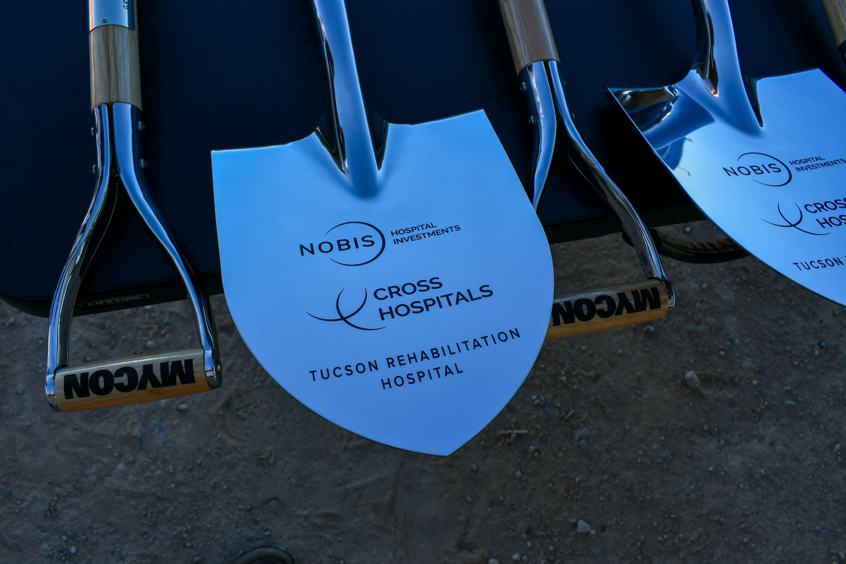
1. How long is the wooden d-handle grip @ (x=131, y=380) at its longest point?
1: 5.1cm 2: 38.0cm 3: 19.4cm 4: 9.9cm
4: 9.9cm
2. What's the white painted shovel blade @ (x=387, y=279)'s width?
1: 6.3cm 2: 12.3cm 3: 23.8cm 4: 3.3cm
3: 23.8cm
